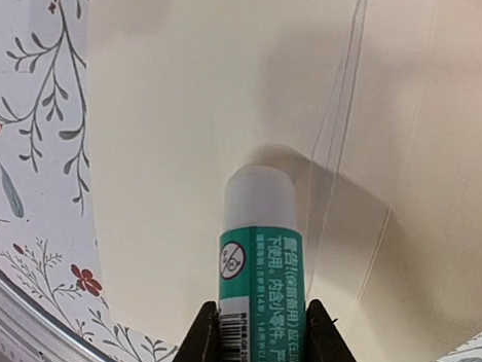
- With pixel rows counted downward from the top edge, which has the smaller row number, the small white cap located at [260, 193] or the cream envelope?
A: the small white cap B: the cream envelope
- B
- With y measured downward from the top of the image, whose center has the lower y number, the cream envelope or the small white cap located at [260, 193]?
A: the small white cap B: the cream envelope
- B
